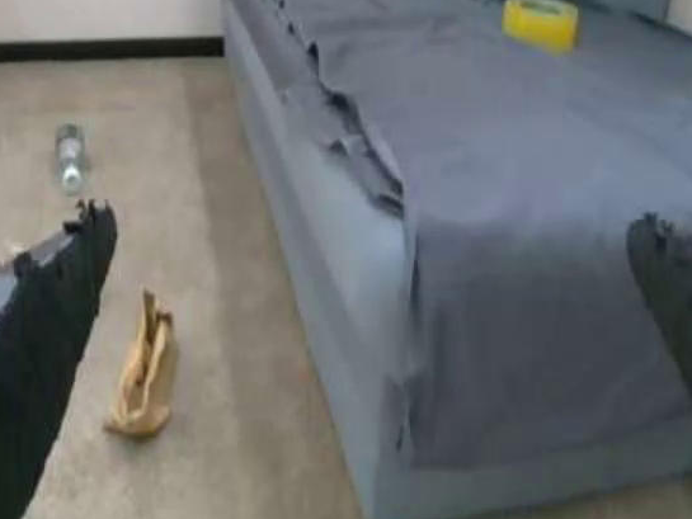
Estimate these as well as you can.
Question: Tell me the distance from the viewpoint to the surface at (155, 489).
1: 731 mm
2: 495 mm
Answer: 1

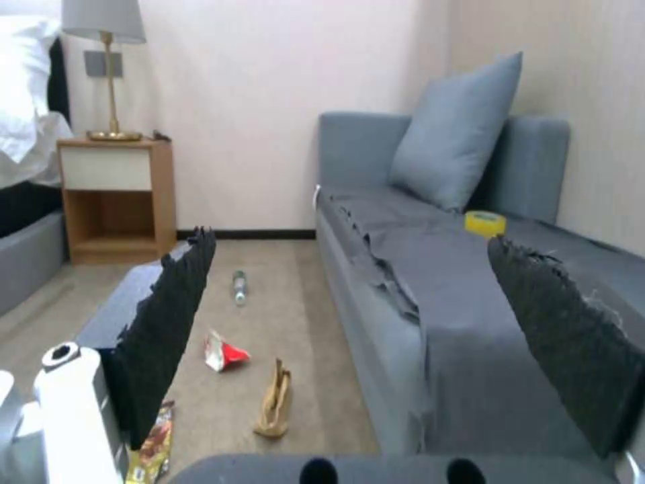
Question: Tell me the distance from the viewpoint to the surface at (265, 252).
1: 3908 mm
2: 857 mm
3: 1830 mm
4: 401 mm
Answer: 3

